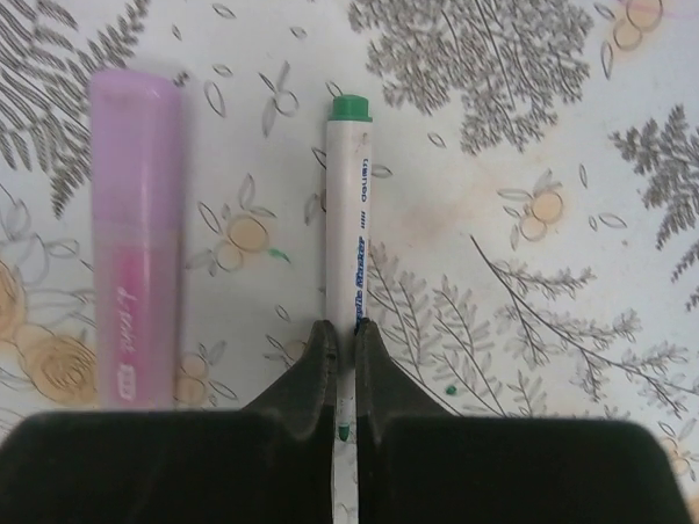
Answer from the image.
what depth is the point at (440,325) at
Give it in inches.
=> Approximately 6.0 inches.
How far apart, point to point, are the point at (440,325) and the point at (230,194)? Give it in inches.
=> Approximately 3.2 inches.
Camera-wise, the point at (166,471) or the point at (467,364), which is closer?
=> The nearer one is the point at (166,471).
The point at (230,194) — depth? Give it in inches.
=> I'd say 5.6 inches.
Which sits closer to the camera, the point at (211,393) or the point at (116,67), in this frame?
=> The point at (116,67), I think.
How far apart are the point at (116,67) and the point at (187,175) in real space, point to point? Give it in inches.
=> Around 1.4 inches.
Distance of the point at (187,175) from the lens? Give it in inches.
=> Somewhere near 5.5 inches.
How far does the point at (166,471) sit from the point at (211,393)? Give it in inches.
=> They're about 5.4 inches apart.
